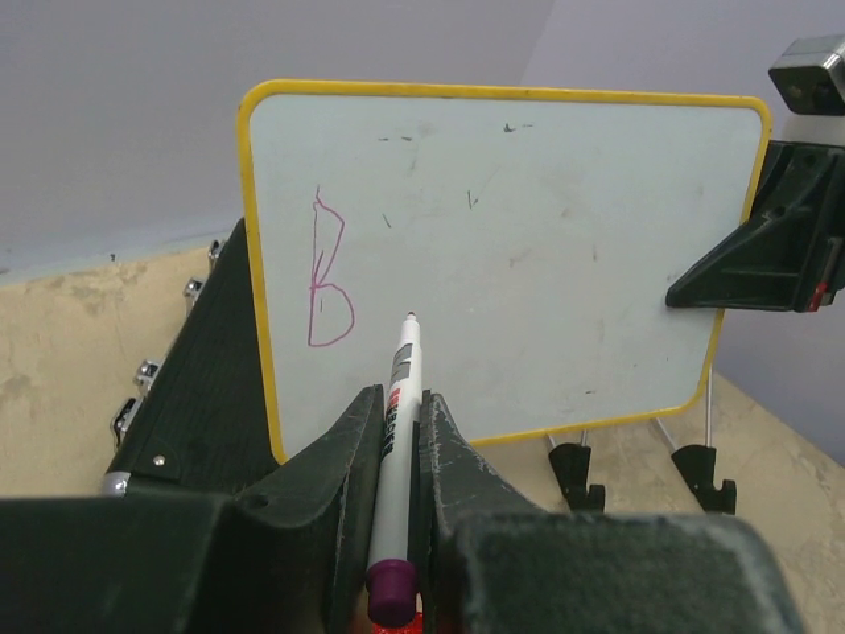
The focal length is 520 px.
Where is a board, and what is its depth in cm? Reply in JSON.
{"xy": [532, 218], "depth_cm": 28.3}
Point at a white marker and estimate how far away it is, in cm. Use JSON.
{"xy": [391, 575], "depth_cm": 8.3}
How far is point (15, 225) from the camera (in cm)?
42.3
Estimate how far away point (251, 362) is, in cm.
35.3
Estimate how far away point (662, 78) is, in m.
0.678
